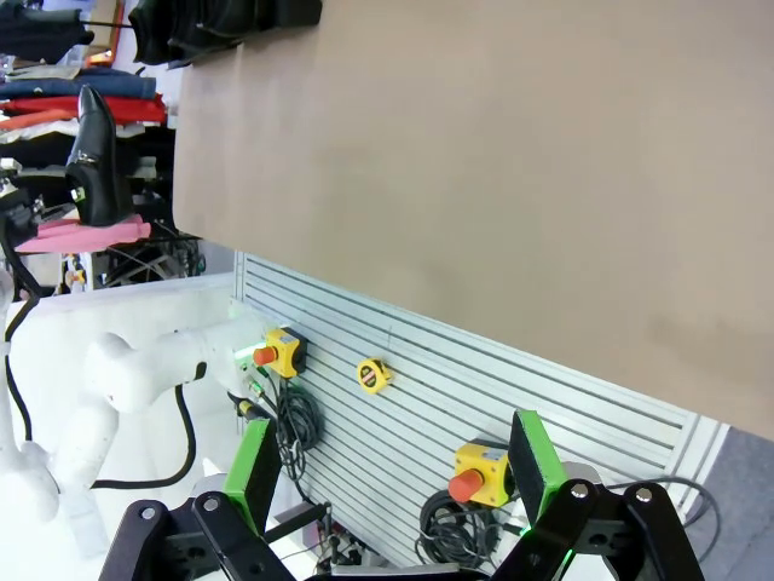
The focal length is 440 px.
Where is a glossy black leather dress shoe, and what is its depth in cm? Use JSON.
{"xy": [100, 193], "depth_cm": 58.9}
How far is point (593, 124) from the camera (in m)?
0.341
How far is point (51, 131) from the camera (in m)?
1.215
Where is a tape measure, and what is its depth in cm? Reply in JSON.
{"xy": [375, 375], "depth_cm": 74.6}
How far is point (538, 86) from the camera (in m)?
0.367
